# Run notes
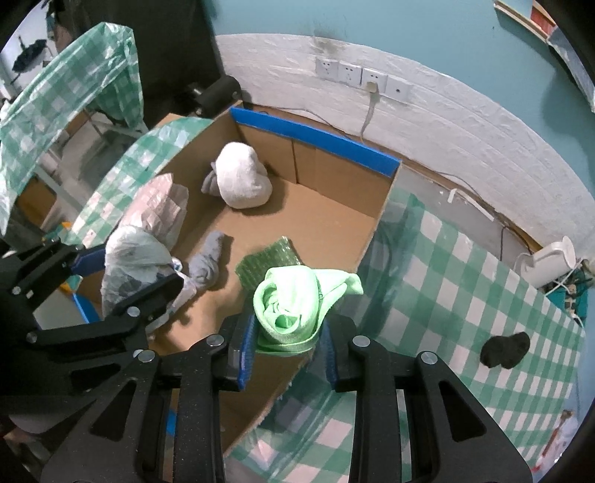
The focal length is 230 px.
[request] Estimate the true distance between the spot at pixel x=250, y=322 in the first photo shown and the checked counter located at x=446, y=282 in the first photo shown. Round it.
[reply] approx. 27 cm
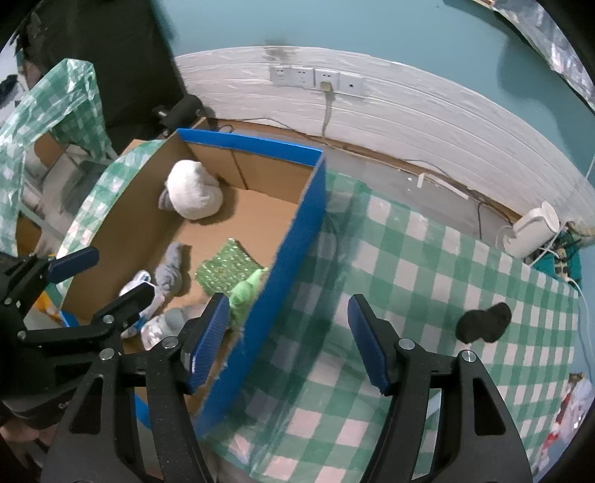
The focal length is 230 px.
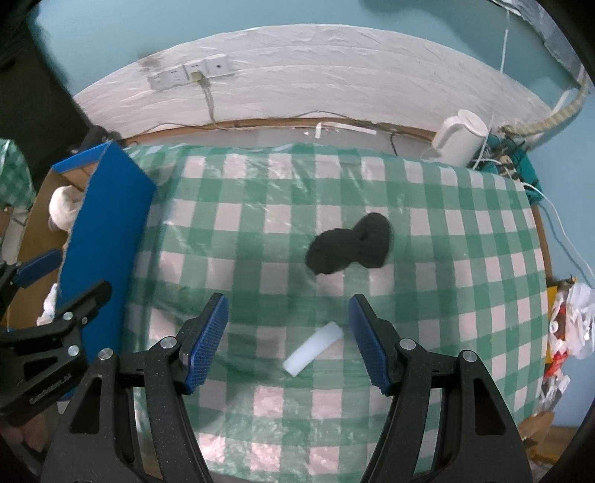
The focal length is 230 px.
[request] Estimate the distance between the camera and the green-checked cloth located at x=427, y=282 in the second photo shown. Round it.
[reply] approx. 26 cm
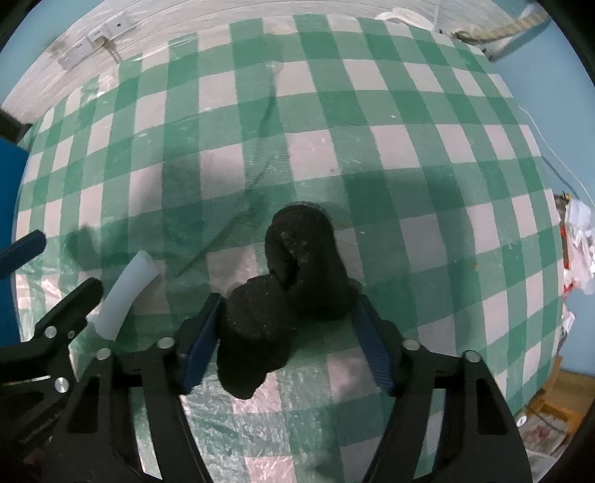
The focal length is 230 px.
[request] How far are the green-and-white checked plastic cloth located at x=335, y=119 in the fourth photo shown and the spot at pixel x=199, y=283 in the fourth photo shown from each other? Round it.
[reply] approx. 14 cm
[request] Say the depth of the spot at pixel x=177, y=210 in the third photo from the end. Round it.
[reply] approx. 28 cm
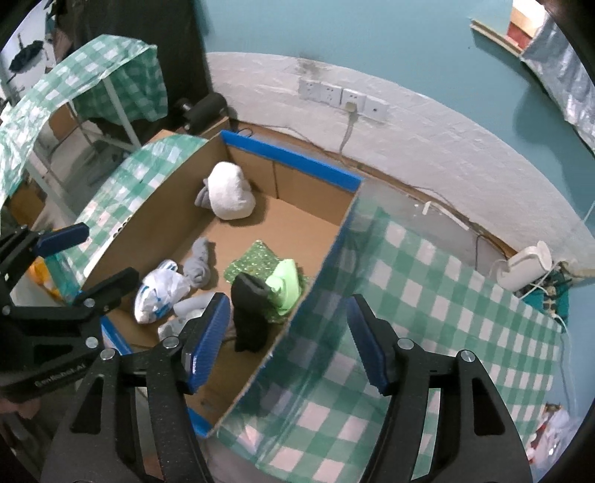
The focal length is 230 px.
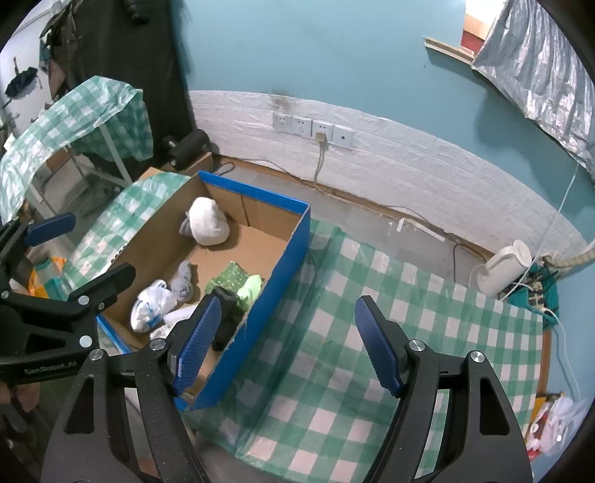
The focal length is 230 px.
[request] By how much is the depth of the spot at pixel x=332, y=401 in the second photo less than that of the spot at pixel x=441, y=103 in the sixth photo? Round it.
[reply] 29 cm
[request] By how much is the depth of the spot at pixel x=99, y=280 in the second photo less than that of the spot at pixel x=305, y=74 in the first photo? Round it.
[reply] 47 cm
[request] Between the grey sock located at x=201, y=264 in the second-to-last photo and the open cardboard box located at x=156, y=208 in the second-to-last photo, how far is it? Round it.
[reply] approx. 10 cm
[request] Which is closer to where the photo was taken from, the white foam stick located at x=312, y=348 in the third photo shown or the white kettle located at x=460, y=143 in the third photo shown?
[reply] the white foam stick
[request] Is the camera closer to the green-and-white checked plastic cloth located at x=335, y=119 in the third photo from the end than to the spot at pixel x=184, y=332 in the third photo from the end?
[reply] no
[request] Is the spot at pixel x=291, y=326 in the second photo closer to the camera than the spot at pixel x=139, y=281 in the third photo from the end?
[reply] no
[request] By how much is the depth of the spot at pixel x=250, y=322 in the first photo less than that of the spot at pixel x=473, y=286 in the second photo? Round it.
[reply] 15 cm
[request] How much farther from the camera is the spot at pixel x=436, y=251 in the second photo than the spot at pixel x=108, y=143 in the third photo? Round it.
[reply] 7 cm
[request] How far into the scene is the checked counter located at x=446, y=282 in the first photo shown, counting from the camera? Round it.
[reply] approx. 24 cm
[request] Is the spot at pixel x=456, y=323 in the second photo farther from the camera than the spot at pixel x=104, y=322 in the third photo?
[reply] yes
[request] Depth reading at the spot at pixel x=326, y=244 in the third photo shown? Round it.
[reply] approx. 23 cm
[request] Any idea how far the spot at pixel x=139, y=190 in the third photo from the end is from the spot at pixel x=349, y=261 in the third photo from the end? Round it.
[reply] approx. 15 cm
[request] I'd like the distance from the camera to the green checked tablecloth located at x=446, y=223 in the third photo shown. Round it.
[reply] approx. 25 cm
